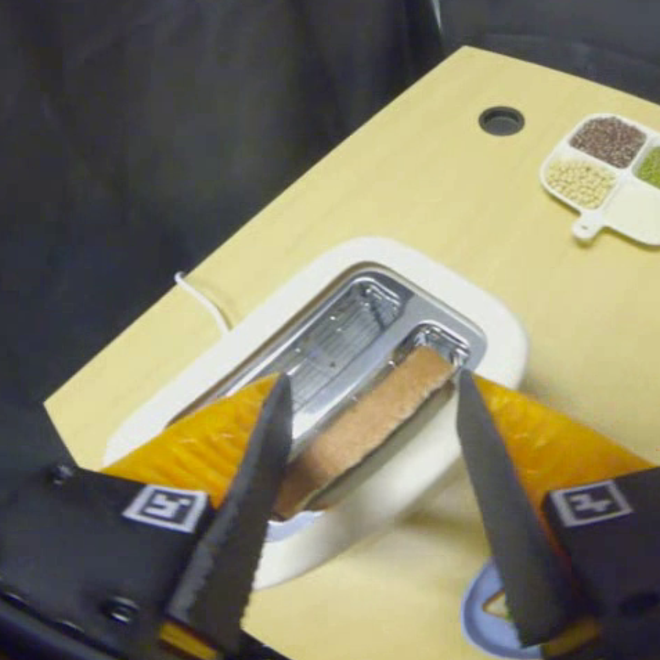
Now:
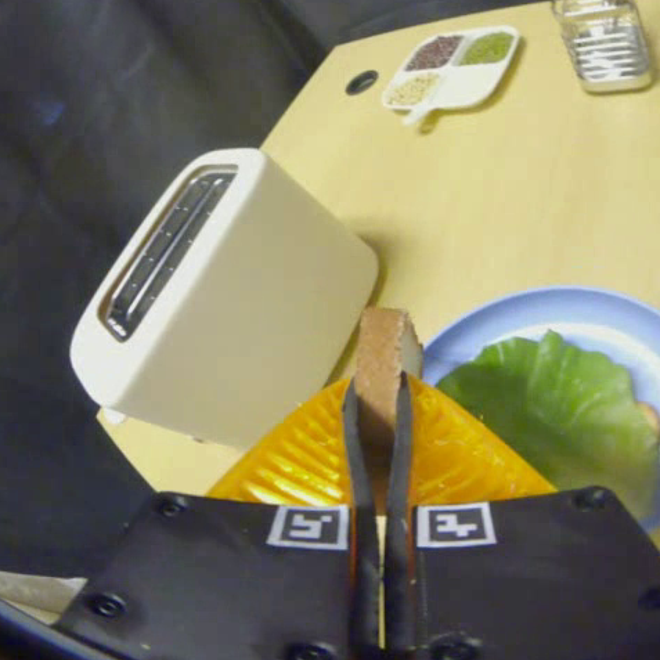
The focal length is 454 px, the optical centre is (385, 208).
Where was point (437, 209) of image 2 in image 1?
[578, 354]
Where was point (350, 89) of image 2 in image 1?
[484, 121]
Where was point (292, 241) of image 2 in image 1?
hidden
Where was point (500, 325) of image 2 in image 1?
hidden
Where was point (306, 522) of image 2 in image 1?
on the gripper
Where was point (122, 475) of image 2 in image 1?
[33, 424]
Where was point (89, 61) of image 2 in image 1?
out of view
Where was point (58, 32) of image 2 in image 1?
out of view
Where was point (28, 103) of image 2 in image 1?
out of view
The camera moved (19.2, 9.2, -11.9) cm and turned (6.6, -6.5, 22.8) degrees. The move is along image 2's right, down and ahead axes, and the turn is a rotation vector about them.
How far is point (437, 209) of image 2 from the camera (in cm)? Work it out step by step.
Same point in image 1: (578, 354)
Lens distortion: too large to triangulate
Estimated depth ≈ 41.4 cm
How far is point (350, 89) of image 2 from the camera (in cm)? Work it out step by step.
Same point in image 1: (484, 121)
Lens distortion: too large to triangulate
Estimated depth ≈ 68.0 cm
